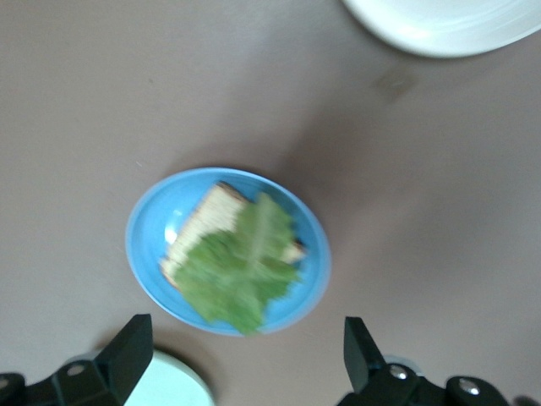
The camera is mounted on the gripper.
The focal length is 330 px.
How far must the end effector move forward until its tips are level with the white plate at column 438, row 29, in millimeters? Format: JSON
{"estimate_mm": 85}
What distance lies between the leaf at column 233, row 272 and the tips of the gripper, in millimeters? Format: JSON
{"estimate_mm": 161}
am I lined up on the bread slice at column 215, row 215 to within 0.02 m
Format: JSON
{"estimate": false}
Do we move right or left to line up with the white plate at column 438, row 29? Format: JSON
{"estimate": "right"}
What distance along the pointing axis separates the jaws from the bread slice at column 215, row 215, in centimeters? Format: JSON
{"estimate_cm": 15.1}
